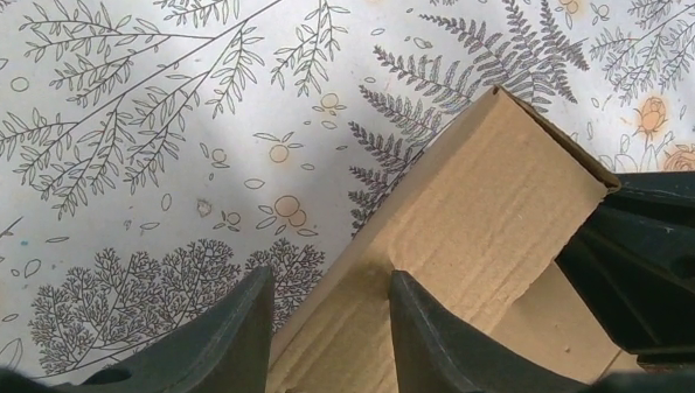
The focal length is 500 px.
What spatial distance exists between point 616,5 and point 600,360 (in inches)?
7.39

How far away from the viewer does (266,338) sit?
12.8 cm

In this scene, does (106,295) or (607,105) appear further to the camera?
(607,105)

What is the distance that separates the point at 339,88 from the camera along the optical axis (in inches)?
9.24

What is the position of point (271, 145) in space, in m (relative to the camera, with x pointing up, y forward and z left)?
(0.023, 0.227, 0.034)

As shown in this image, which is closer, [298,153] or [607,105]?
[298,153]

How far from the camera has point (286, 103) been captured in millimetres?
228

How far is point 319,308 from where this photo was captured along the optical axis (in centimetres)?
14.9

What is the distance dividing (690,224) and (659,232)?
0.057ft

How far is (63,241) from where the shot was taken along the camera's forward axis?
20.5cm

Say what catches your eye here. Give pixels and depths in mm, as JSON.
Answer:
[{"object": "box", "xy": [497, 198], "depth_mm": 154}]

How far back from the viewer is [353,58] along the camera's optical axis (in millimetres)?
236

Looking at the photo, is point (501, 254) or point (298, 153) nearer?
point (501, 254)

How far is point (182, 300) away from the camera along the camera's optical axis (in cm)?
21.9

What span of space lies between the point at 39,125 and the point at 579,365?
0.871 ft

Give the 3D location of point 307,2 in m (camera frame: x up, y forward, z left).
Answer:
(0.087, 0.229, 0.018)

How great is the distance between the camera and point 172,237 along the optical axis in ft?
0.712

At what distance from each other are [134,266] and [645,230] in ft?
0.641
